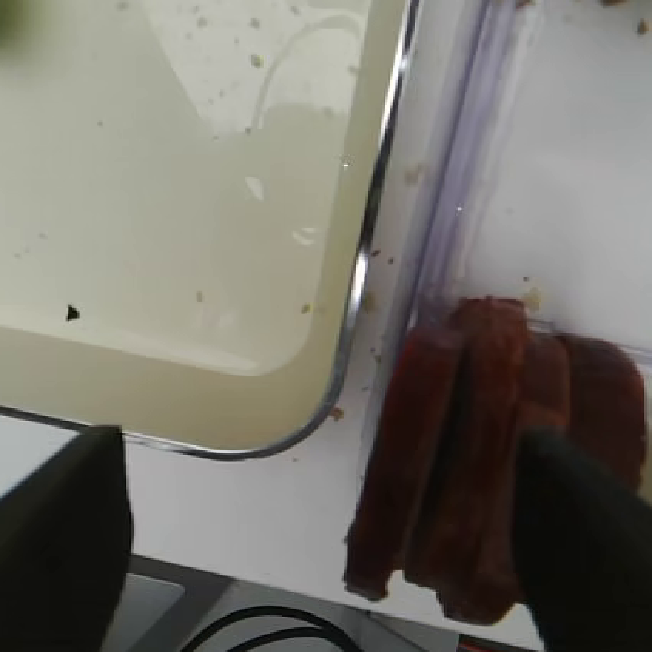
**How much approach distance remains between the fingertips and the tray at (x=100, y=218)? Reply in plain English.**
The remaining forward travel before the fingers are even with the tray at (x=100, y=218) is 86 millimeters.

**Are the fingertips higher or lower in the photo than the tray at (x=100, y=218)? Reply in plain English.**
In the photo, the fingertips appear lower than the tray at (x=100, y=218).

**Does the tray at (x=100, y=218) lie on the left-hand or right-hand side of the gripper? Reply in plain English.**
The lateral correction needed for the tray at (x=100, y=218) is to the left.

